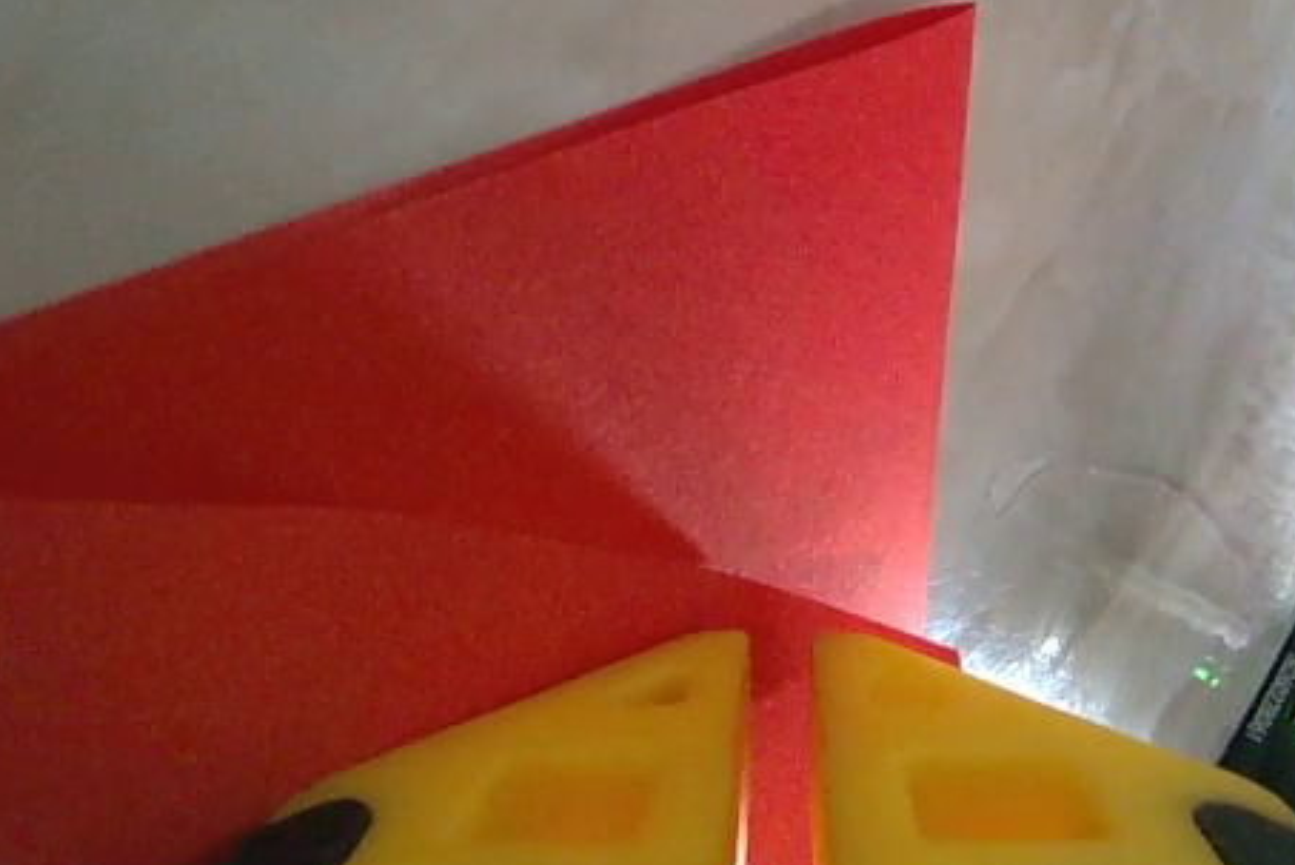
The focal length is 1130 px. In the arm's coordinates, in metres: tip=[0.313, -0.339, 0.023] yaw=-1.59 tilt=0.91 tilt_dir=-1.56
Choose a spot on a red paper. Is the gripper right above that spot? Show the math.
Red paper: at (648, 326)
Where the gripper would land: (721, 653)
Error right in the picture ~ -0.007 m
Error up in the picture ~ 0.035 m
Picture right, in the arm's axes = (cos(yaw), sin(yaw)) = (cos(-1.59), sin(-1.59)) = (-0.019, -1.000)
Picture up, in the arm's axes = (-sin(yaw), cos(yaw)) = (1.000, -0.019)
Move = error right * picture right + error up * picture up = -0.007 * (-0.019, -1.000) + 0.035 * (1.000, -0.019) = (0.035, 0.006) m
New position = tip + move = (0.313, -0.339) + (0.035, 0.006) = (0.348, -0.333) m
Length of the move = sqrt(0.035**2 + 0.006**2) = 0.036 m
Lined up (within 0.02 m)? 0.036 >= 0.02, so no
